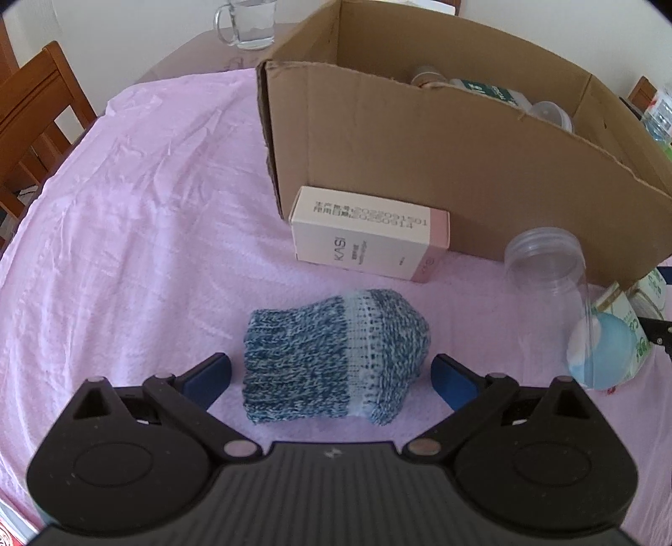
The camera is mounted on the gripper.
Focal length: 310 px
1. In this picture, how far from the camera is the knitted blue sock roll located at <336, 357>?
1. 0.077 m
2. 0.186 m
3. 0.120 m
3
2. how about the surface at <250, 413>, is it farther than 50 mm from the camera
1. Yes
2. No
1
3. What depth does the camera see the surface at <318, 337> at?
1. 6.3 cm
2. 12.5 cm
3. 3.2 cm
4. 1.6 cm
2
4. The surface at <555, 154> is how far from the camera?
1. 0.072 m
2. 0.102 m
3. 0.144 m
2
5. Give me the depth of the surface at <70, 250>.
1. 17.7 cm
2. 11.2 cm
1
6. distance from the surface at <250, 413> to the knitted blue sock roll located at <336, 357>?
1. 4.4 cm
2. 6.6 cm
1
